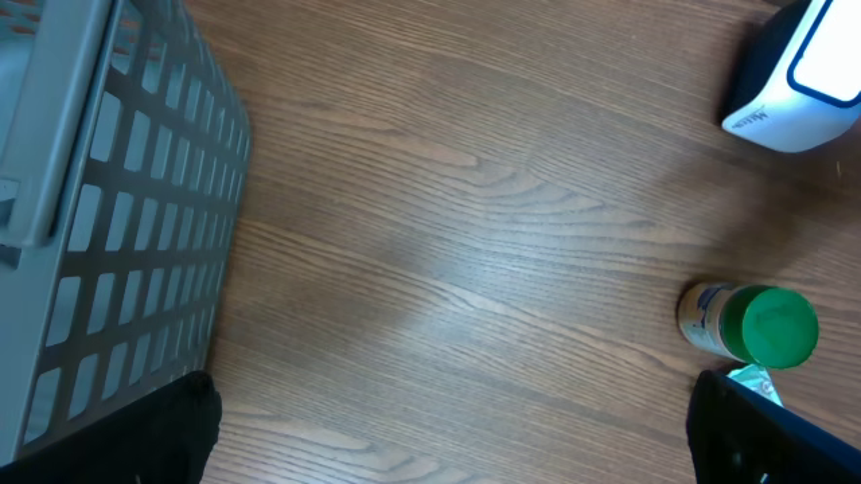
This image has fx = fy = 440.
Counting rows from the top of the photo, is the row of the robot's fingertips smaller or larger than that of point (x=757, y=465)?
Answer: smaller
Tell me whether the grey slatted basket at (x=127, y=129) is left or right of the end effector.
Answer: left
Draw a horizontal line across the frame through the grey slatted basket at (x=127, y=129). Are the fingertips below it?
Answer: yes
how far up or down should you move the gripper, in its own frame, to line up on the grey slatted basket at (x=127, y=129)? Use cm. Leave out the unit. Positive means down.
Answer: -3.7
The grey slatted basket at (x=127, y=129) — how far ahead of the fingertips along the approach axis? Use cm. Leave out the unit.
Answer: 10.3
